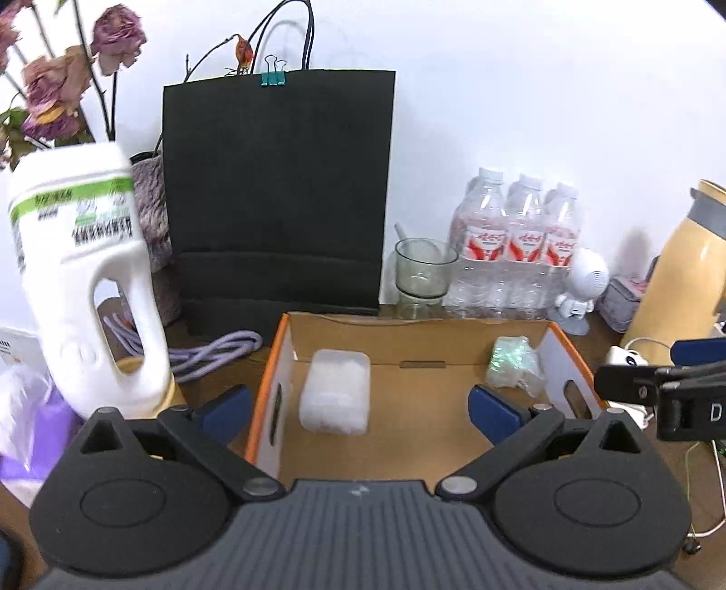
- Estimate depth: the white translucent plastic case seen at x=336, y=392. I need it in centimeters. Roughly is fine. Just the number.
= 31
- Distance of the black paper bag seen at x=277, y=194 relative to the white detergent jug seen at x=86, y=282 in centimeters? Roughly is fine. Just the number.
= 21
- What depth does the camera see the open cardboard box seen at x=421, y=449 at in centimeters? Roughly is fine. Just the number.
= 30
